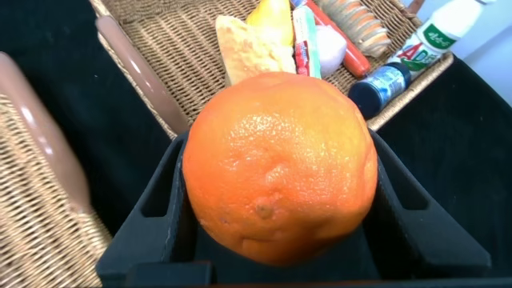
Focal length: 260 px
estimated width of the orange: 6.1 cm.
